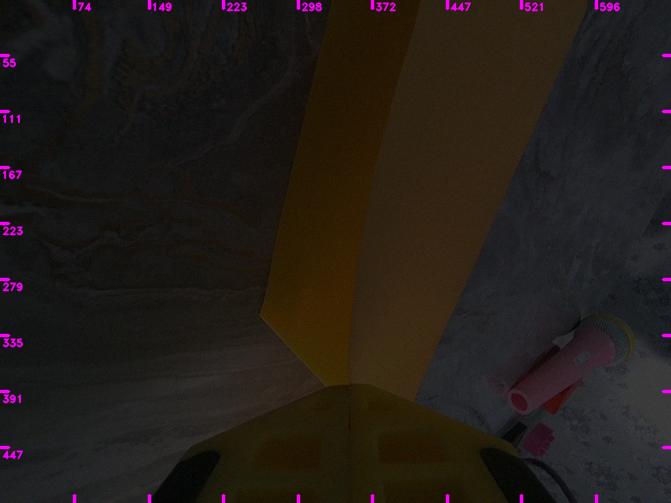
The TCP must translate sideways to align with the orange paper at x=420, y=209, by 1.9 centimetres right.
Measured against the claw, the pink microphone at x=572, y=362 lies right.
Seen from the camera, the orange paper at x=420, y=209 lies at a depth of 10.6 centimetres.
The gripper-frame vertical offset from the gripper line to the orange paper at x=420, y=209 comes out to 3.6 centimetres up.
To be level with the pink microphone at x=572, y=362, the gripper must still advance 22.1 centimetres.
